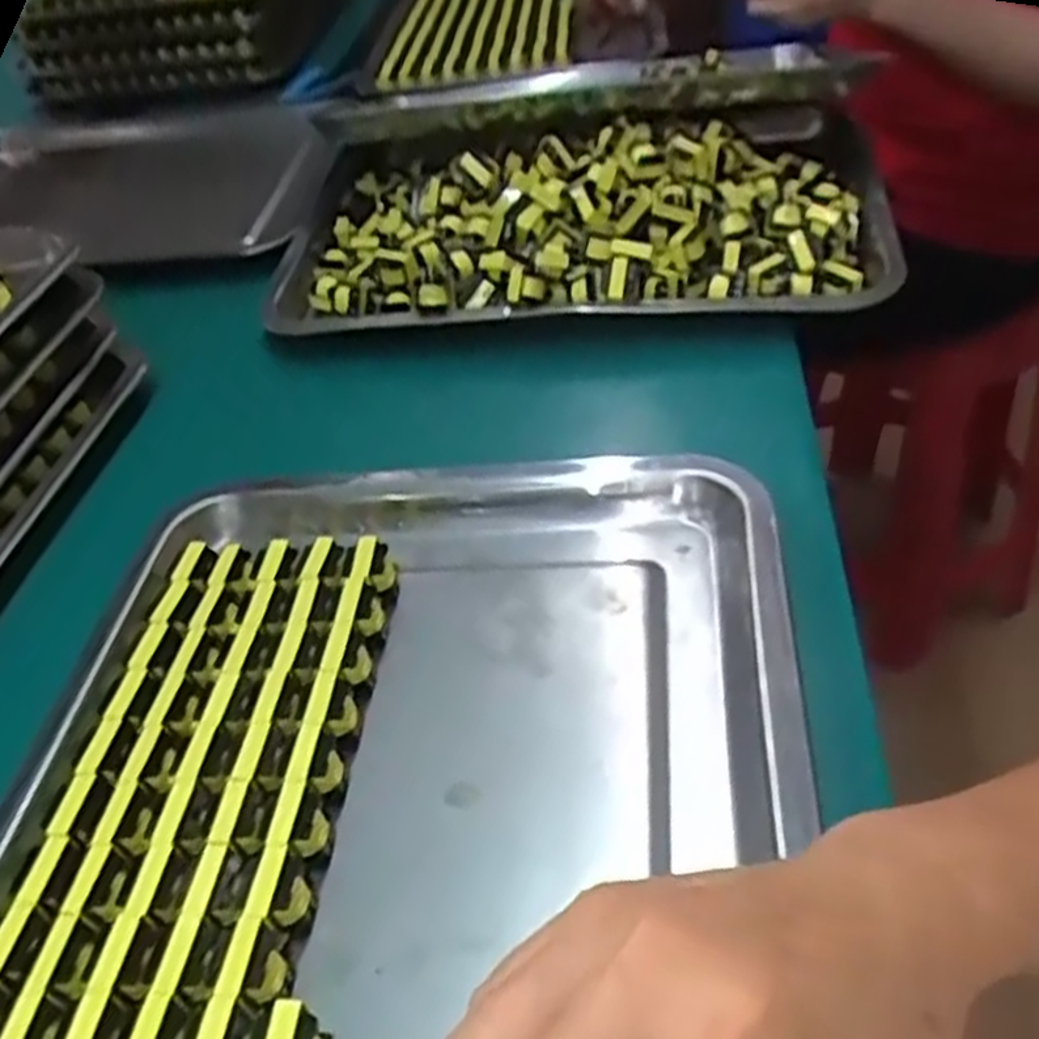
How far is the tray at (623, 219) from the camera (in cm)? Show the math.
Opposite edges: (285, 249), (894, 223)
Physical size: about 38.7 cm
Apparent size = sqrt((894 - 285)^2 + (249 - 223)^2) = 610 px
Focal length: about 960 px
Distance from the camera = focal length * physical size / apparent size = 960 * 38.7 / 610 = 60.9 cm
